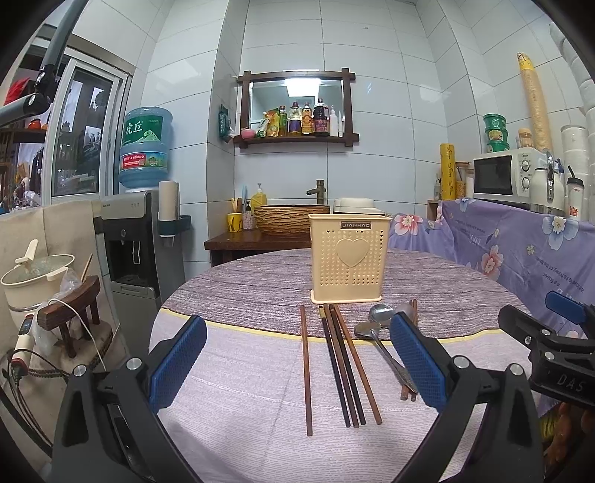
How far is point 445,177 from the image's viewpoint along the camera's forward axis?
110.2 centimetres

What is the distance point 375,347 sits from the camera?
0.27 meters

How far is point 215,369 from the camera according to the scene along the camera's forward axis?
228 millimetres

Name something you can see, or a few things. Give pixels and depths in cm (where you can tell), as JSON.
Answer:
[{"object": "cream perforated utensil holder", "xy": [349, 258], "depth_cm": 37.9}, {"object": "stool", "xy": [66, 312]}, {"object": "water dispenser", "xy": [134, 230]}]

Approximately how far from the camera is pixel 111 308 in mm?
833

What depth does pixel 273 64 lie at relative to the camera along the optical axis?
118.0 centimetres

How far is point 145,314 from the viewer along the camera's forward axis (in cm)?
85.0

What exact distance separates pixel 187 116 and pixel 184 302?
1001 millimetres

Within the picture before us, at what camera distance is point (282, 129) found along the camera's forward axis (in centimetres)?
122.3

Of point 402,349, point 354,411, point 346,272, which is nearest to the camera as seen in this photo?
point 402,349

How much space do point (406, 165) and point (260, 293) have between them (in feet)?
4.33

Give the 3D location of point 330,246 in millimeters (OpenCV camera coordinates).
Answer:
(52, -5, 374)

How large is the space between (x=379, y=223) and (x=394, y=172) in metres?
1.15

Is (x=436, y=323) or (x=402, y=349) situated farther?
(x=436, y=323)

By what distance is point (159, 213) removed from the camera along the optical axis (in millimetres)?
818

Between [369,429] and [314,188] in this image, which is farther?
[314,188]

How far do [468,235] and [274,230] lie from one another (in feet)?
3.11

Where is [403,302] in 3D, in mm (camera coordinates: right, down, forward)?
(194, 99, 384)
